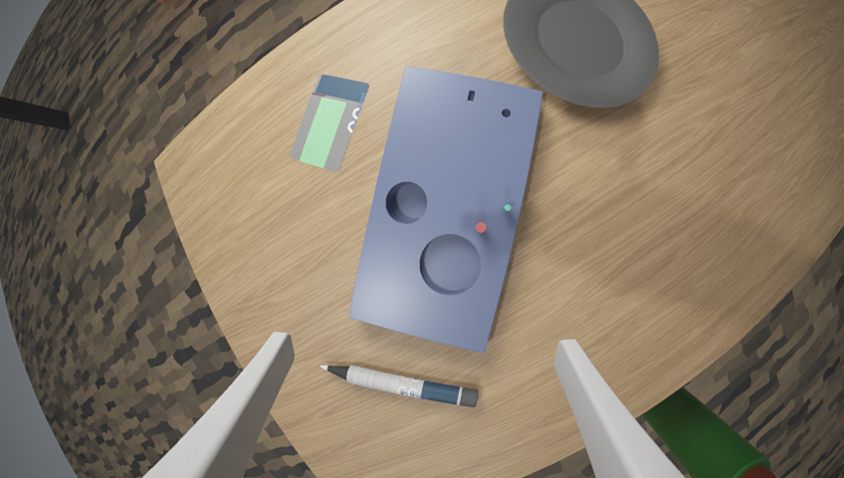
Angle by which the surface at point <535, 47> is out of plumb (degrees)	64°
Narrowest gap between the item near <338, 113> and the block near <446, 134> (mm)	36 mm
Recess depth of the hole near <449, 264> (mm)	10 mm
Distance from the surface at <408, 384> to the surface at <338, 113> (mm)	248 mm
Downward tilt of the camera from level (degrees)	81°
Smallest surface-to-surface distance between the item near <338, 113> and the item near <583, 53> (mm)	127 mm
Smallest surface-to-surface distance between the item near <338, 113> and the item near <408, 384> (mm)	173 mm
